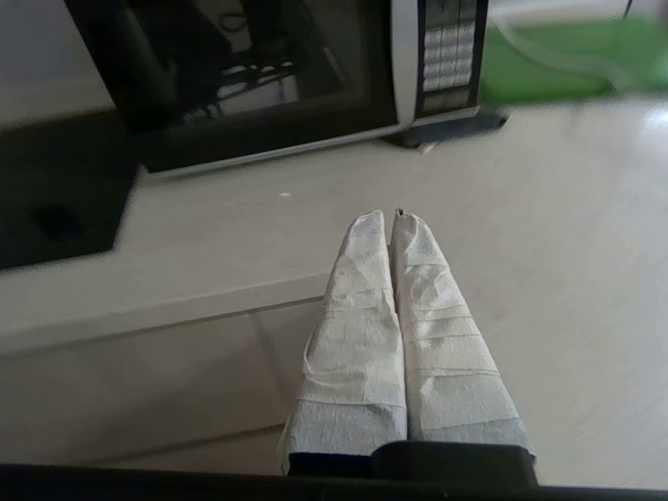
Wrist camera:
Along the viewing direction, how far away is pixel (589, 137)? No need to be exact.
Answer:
Somewhere near 63 cm.
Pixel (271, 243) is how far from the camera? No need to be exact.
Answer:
55 cm, roughly.
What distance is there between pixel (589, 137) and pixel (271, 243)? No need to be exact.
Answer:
About 47 cm.
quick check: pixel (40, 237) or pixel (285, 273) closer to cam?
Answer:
Pixel (285, 273) sits closer.
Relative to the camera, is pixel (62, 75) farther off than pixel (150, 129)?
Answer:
yep
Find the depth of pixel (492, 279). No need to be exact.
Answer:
About 48 cm.
